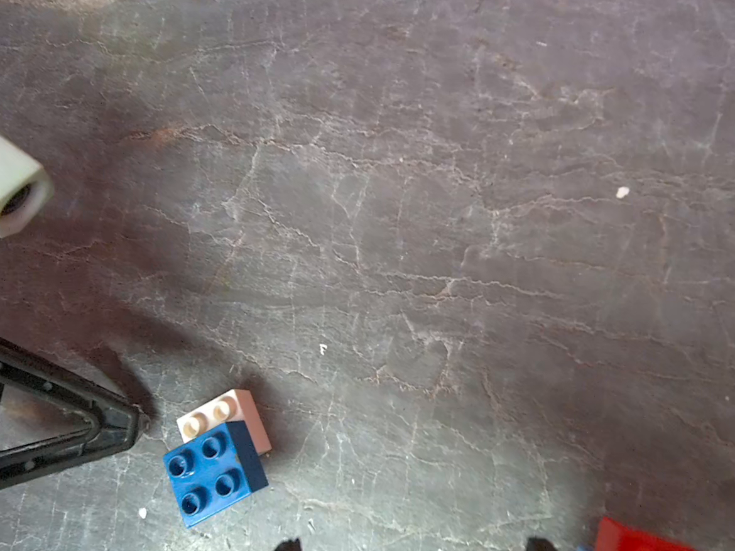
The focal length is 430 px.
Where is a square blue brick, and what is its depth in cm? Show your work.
Location: (215, 470)
Edges: (195, 438), (231, 504)
Span in the image = sqrt((231 - 195)**2 + (504 - 438)**2) = 75 px
Real span ~ 3.1 cm
Distance from the camera = focal length * real span / span in the image = 430 * 3.1 / 75 = 17.8 cm
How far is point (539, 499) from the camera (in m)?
0.210
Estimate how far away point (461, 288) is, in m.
0.231
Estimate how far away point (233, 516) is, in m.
0.219
